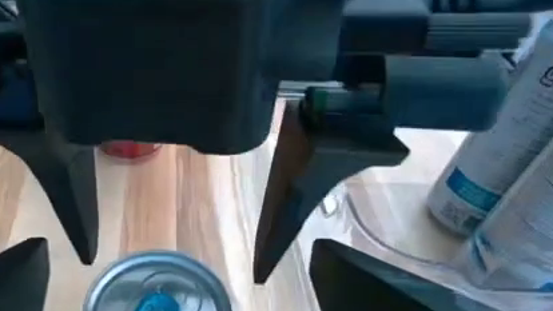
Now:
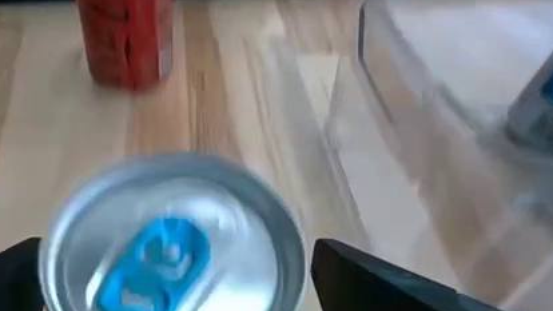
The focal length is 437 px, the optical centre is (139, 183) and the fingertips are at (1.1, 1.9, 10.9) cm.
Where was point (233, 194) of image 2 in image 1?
[203, 283]
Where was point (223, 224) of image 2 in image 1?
[189, 300]
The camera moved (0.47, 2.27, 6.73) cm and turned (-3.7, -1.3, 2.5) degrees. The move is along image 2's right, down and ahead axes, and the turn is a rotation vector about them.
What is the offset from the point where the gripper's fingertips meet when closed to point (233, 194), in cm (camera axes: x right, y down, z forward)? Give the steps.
In image 1: (203, 283)
Lens distortion: small
Without the rotation = (203, 283) rotated by (3.7, 1.3, -2.5) degrees = (216, 251)
Shift in y = 251 - 194 = 57 px
Pixels from centre = 251 - 183 = 68 px
Depth = (focal length * move down - pixels from centre * move ahead) / shift = (437 * 2.27 - 68 * 6.73) / 57 = (991.99 - 457.64) / 57 = 534.35 / 57 = 9.4 cm
Right of the camera = (x - centre x) * depth / focal length = (233 - 139) * 9.4 / 437 = 2.0 cm
Down from the camera = (y - centre y) * depth / focal length = (194 - 183) * 9.4 / 437 = 0.2 cm
Offset = (right, down, depth) - fingertips = (2.0, 0.2, 9.4) - (1.1, 1.9, 10.9) = (0.9, -1.7, -1.5) cm
Between the fingers? no
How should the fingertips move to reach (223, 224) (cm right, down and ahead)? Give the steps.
In image 1: (189, 300)
Lens distortion: small
Without the rotation = (189, 300) rotated by (3.7, 1.3, -2.5) degrees = (203, 268)
Shift in y = 268 - 224 = 44 px
Pixels from centre = 268 - 183 = 85 px
Depth = (focal length * move down - pixels from centre * move ahead) / shift = (437 * 2.27 - 85 * 6.73) / 44 = (991.99 - 572.05) / 44 = 419.94 / 44 = 9.5 cm
Right of the camera = (x - centre x) * depth / focal length = (223 - 139) * 9.5 / 437 = 1.8 cm
Down from the camera = (y - centre y) * depth / focal length = (224 - 183) * 9.5 / 437 = 0.9 cm
Offset = (right, down, depth) - fingertips = (1.8, 0.9, 9.5) - (1.1, 1.9, 10.9) = (0.7, -1.0, -1.4) cm
Between the fingers? maybe
